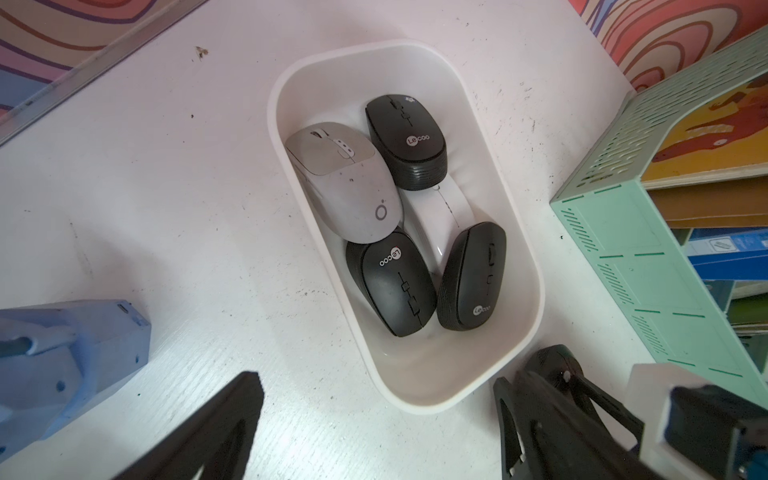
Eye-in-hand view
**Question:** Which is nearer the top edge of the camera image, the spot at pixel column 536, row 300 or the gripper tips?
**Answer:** The spot at pixel column 536, row 300.

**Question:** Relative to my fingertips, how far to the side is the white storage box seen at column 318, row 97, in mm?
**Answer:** Left by 55 mm.

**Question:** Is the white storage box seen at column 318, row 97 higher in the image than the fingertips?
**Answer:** Yes.

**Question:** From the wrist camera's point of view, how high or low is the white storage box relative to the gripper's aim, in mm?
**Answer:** Up by 84 mm.

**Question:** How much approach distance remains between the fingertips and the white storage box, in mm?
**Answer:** Roughly 183 mm.

